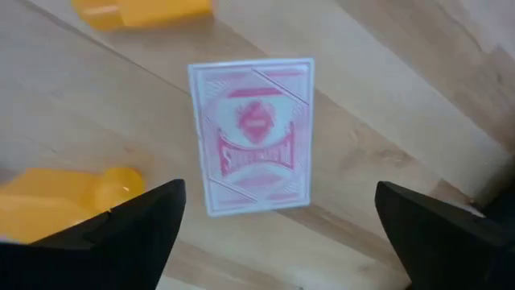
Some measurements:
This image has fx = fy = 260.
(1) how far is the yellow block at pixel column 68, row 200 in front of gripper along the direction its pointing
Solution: Still 2.2 cm.
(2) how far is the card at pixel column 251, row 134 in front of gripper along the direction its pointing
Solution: Still 4.4 cm.
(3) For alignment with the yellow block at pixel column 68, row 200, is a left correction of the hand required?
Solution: Yep.
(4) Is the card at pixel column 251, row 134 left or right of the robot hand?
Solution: Left!
